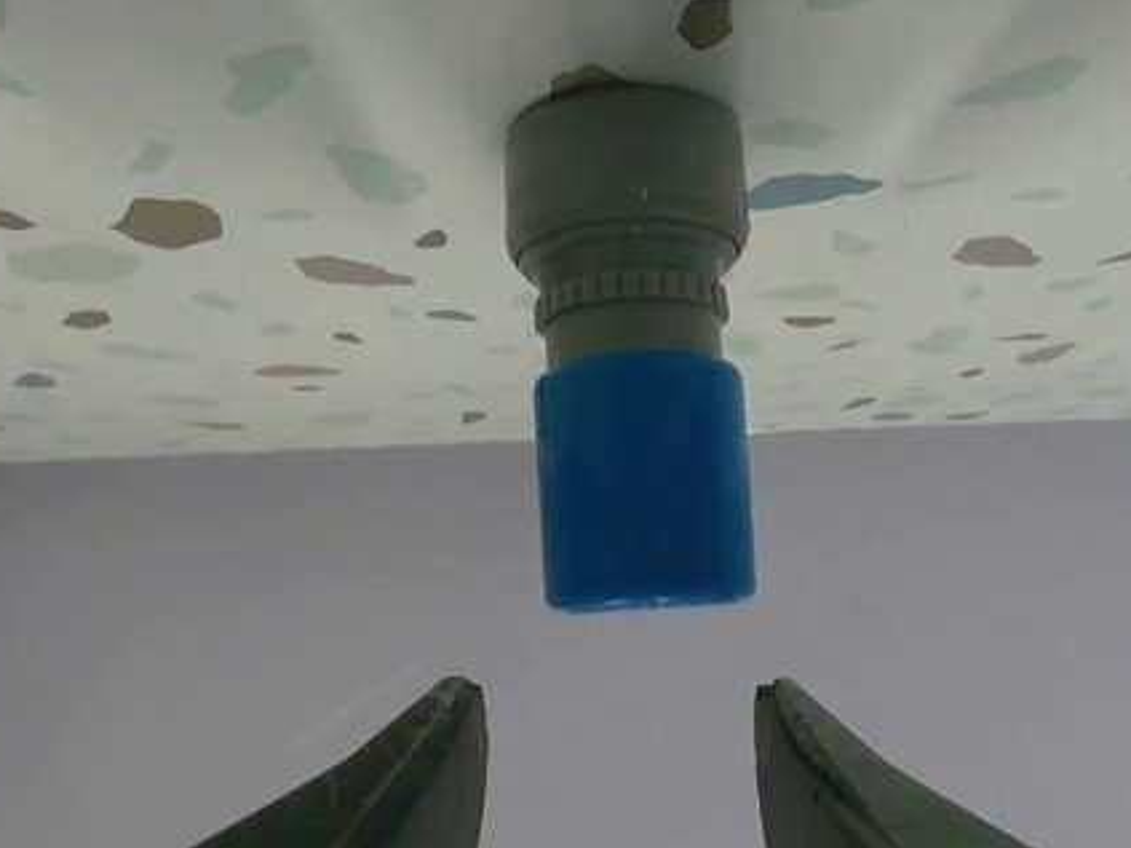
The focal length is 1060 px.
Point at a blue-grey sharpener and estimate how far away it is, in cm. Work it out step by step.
Position in the image: (632, 378)
Opposite edges: (620, 84), (649, 605)
Span in the image = √((649 - 620)² + (605 - 84)²) = 522 px
Real span ≈ 6.4 cm
Depth = focal length · real span / span in the image = 1060 · 6.4 / 522 = 13.0 cm
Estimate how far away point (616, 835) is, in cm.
42.3
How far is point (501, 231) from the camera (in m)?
0.179
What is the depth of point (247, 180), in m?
0.151
